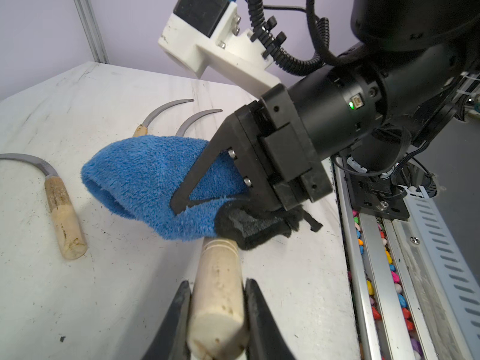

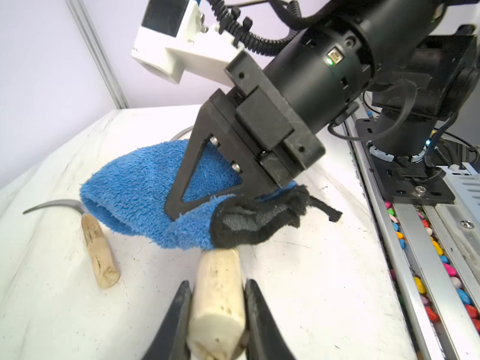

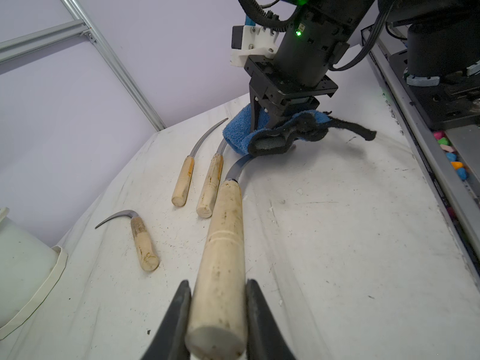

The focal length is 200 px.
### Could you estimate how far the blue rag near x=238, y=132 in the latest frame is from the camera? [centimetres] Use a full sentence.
The z-distance from the camera to the blue rag near x=238, y=132 in the latest frame is 31 cm.

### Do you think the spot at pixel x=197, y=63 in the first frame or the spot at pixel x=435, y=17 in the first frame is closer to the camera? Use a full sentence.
Between the spot at pixel x=435, y=17 in the first frame and the spot at pixel x=197, y=63 in the first frame, the nearer to the camera turns out to be the spot at pixel x=435, y=17 in the first frame.

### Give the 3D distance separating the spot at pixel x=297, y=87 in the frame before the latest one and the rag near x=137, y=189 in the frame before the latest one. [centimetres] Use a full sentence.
The rag near x=137, y=189 in the frame before the latest one lies at a distance from the spot at pixel x=297, y=87 in the frame before the latest one of about 12 cm.

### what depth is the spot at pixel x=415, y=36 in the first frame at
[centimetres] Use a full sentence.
From the lens, the spot at pixel x=415, y=36 in the first frame is about 11 cm away.

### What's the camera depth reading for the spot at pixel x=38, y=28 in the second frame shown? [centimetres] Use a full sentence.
From the look of it, the spot at pixel x=38, y=28 in the second frame shown is 47 cm from the camera.

